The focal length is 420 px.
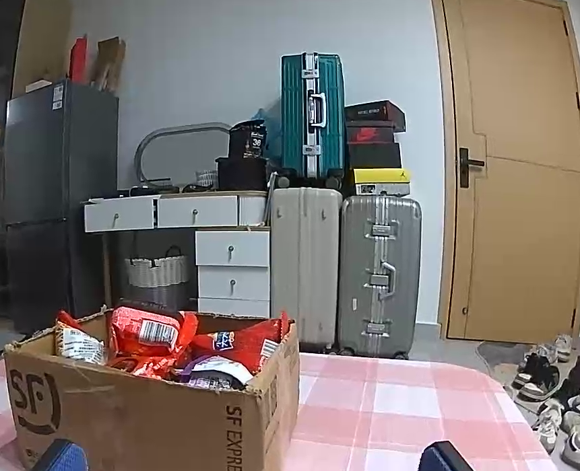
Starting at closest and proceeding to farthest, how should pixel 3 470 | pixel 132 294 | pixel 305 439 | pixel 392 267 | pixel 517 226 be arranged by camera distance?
pixel 3 470 → pixel 305 439 → pixel 392 267 → pixel 132 294 → pixel 517 226

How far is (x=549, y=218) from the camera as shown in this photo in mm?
2421

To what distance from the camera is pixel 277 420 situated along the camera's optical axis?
26.0 centimetres

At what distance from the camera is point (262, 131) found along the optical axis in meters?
2.098

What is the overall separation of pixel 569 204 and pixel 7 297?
400.6cm

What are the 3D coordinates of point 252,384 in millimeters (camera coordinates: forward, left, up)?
(216, 20, -82)

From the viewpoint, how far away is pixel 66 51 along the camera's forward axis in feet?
8.967

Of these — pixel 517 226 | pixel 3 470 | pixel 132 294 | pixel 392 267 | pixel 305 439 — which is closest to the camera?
pixel 3 470

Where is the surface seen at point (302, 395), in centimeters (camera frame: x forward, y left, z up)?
(44.9, -1.6, -18.2)

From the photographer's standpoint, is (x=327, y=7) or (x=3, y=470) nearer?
(x=3, y=470)

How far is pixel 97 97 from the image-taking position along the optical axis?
2.436m

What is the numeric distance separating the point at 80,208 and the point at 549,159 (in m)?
3.055

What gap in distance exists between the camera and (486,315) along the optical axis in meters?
2.474

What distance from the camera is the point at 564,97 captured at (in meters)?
2.408

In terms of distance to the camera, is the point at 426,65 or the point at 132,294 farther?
the point at 426,65

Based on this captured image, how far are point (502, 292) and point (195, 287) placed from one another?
76.54 inches

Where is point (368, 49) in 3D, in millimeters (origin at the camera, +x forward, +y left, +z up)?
(2517, -526, 1255)

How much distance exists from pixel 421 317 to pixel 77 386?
2529 millimetres

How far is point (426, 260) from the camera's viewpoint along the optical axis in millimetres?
2517

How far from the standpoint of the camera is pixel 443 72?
2478 millimetres

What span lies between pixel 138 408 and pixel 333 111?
197.1 centimetres

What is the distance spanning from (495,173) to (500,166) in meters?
0.069

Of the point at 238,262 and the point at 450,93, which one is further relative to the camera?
the point at 450,93
